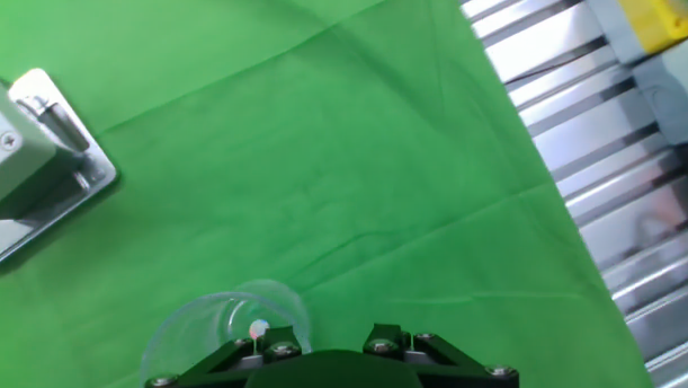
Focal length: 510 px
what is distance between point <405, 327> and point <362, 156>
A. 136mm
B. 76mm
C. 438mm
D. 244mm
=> A. 136mm
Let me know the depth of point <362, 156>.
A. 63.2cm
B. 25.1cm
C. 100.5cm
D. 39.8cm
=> D. 39.8cm
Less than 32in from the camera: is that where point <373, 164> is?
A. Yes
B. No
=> A. Yes
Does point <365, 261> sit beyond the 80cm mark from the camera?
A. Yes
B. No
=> B. No
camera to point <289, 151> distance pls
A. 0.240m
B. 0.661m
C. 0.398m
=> C. 0.398m
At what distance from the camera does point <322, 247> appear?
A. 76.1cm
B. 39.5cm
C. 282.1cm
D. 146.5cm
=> B. 39.5cm
